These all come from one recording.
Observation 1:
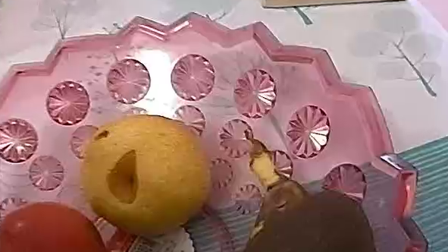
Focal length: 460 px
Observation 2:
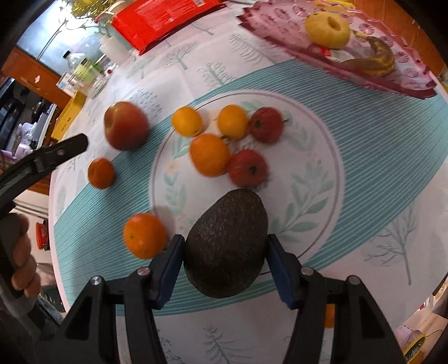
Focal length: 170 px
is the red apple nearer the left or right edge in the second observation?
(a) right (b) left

b

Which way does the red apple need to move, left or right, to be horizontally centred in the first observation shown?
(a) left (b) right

b

